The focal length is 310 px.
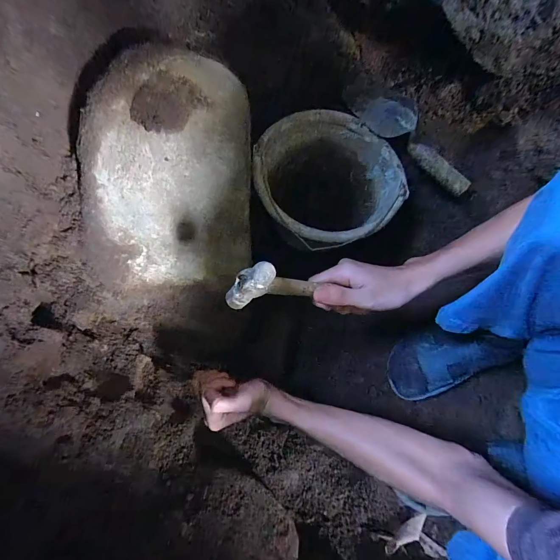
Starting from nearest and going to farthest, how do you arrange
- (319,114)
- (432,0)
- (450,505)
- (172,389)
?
(450,505) < (432,0) < (172,389) < (319,114)

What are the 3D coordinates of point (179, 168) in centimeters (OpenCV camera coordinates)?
(-12.4, -13.7, 38.6)

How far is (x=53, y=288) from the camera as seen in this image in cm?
43.0

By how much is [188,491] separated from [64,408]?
0.182 meters

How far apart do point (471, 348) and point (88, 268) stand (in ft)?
1.961

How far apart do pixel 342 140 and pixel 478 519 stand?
22.20 inches

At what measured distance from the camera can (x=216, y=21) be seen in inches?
19.15

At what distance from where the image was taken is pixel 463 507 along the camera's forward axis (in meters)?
0.310

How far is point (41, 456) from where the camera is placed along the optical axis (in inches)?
13.13

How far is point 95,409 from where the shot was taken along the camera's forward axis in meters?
0.382

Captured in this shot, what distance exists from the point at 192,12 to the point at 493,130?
20.25 inches

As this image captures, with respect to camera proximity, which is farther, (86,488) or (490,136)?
(490,136)

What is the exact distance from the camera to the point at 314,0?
46.5 centimetres

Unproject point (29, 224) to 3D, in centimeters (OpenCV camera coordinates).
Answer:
(-29.2, -6.4, 36.6)

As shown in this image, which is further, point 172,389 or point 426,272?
point 172,389

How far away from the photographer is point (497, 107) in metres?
0.500

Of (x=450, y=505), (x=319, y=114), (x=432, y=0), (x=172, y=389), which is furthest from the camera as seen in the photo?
(x=319, y=114)

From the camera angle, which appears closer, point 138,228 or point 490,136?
point 138,228

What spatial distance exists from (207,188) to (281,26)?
12.72 inches

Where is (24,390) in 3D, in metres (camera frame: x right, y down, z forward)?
(-0.276, 0.119, 0.339)

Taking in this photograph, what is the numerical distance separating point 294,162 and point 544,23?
39.5 centimetres

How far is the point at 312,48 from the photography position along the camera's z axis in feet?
1.751

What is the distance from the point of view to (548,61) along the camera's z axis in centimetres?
40.6
